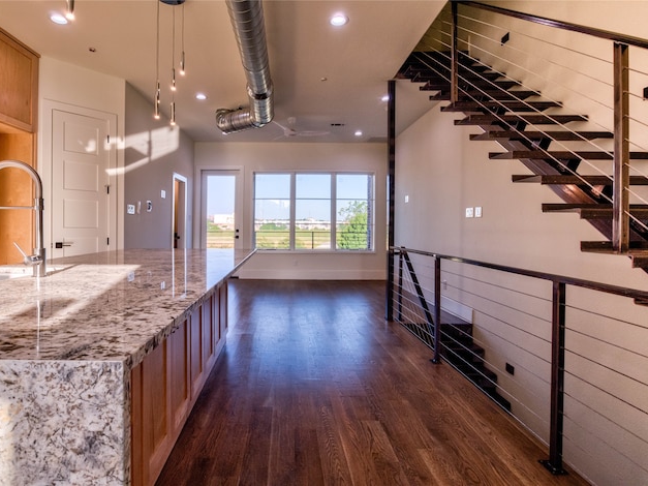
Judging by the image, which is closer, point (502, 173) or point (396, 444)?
point (396, 444)

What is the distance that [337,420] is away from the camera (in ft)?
6.74

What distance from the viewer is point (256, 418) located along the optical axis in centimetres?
206

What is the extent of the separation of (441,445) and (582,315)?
1.74 metres

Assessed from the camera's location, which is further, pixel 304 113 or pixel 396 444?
pixel 304 113

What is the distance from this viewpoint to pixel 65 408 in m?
0.59

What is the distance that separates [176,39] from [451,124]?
3.49m

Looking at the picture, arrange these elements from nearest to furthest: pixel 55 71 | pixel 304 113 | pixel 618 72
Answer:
1. pixel 618 72
2. pixel 55 71
3. pixel 304 113

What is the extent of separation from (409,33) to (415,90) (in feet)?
4.73

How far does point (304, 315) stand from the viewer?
447 cm

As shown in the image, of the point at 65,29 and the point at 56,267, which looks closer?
the point at 56,267

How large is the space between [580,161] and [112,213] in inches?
198

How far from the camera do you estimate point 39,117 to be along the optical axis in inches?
155

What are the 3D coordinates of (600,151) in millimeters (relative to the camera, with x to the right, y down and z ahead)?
(1904, -629, 2378)

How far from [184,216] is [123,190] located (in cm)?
263

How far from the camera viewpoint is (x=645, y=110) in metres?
2.21

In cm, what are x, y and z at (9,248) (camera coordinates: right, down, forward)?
(-352, 6, 391)

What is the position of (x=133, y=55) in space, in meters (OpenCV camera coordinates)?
(-2.07, -2.05, 3.80)

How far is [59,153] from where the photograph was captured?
13.4 ft

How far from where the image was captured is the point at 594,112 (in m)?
2.58

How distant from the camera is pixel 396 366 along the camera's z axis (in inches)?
112

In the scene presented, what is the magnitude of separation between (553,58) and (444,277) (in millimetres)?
2975

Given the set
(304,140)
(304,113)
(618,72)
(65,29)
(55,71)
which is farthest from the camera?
(304,140)
